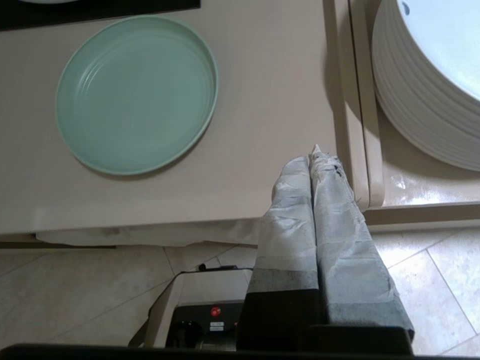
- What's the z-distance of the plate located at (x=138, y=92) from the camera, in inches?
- 14.2 inches
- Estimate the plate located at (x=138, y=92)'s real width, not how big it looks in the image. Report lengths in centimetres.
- 18.5 centimetres
